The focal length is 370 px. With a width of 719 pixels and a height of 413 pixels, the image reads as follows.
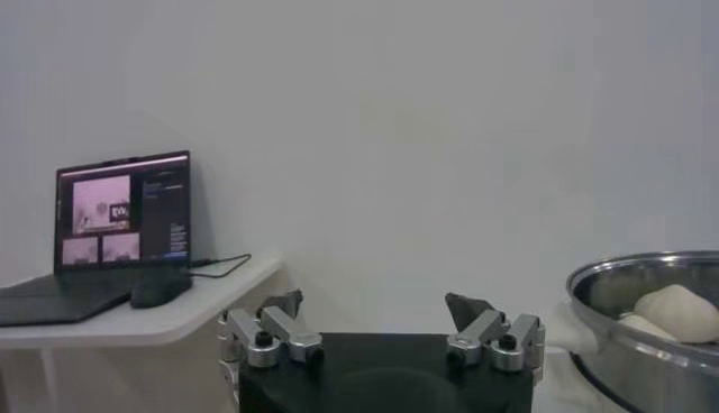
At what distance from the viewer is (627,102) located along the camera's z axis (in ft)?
2.107

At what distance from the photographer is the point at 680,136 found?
627mm

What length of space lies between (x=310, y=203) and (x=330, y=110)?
196 millimetres

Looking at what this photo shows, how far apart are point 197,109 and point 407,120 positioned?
46.5 cm

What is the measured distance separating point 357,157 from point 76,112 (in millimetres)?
698

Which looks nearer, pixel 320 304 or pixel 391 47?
pixel 391 47

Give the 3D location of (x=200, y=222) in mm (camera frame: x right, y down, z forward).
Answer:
(-363, 33, 833)

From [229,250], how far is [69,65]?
0.594 metres

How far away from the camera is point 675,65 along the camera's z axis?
2.022 feet

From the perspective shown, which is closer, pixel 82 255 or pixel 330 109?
pixel 330 109

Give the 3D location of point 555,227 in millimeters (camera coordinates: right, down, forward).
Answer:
(362, 35, 684)

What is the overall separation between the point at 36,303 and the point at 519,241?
0.853m

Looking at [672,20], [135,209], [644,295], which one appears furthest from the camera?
[135,209]

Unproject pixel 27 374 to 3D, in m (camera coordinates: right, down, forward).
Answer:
(-0.757, 0.377, 0.832)

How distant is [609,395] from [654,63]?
1.918ft

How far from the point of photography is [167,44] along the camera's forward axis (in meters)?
0.816

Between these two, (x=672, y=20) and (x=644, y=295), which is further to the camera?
(x=672, y=20)

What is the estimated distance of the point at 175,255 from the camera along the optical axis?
2.555ft

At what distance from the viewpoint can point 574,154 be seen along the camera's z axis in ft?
2.189

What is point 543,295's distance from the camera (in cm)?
69.8

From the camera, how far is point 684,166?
0.630 m

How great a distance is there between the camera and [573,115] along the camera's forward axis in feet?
2.173

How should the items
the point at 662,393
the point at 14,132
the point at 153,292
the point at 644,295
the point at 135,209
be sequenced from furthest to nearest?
the point at 14,132 → the point at 135,209 → the point at 153,292 → the point at 644,295 → the point at 662,393
